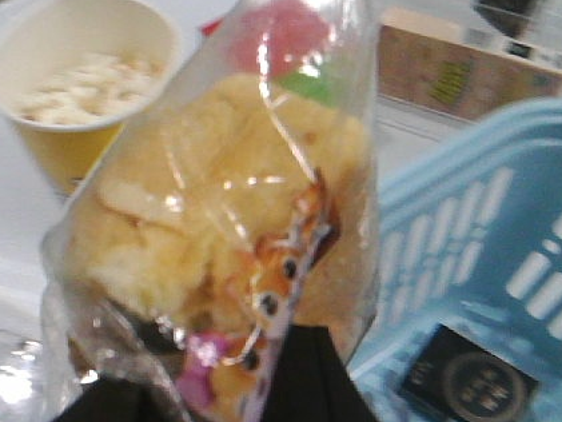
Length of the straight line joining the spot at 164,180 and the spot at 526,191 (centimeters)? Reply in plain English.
33.7cm

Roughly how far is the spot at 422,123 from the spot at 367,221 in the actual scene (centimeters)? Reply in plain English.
Roughly 47.1cm in a straight line.

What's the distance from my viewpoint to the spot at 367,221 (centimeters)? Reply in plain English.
Looks like 13.7cm.

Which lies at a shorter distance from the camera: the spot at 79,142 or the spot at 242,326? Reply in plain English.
The spot at 242,326 is the nearer one.

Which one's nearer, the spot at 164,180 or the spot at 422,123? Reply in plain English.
The spot at 164,180 is the nearer one.

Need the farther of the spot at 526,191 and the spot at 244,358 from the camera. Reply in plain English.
The spot at 526,191 is further.

